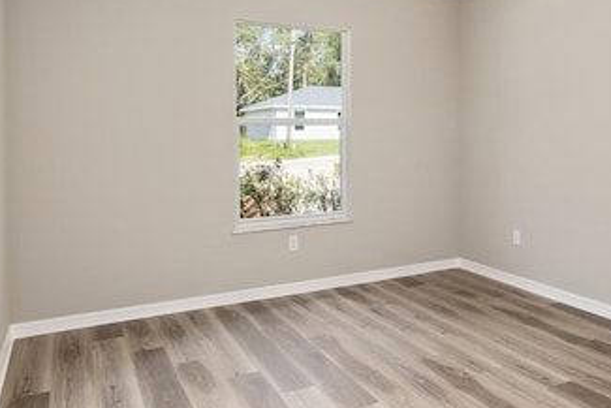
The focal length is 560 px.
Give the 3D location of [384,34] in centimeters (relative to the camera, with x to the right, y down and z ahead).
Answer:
(70, -150, 482)

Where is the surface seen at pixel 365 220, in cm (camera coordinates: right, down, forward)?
(54, 14, 496)

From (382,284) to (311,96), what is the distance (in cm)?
170

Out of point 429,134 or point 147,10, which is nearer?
point 147,10

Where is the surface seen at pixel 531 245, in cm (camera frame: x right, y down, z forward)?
(184, 34, 440)

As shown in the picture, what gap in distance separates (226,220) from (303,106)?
1109 millimetres

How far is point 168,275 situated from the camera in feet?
14.4

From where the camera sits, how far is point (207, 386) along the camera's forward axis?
3.17m

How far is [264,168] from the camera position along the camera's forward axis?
4691 mm

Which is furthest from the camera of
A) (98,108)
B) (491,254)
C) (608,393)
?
(491,254)

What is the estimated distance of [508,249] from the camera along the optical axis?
468cm

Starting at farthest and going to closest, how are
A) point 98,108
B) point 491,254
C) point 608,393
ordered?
point 491,254
point 98,108
point 608,393

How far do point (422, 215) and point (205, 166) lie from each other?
78.3 inches

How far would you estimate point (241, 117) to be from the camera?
452 cm

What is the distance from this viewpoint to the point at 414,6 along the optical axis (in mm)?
4906

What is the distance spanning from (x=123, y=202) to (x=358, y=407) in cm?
228

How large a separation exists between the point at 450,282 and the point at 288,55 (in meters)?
2.36

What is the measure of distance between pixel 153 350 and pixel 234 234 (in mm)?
1103

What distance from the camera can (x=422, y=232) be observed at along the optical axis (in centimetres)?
518

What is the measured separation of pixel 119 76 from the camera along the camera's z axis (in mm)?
4122

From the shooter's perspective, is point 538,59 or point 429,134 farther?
point 429,134

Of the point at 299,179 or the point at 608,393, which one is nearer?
the point at 608,393

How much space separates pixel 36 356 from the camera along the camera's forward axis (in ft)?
12.4
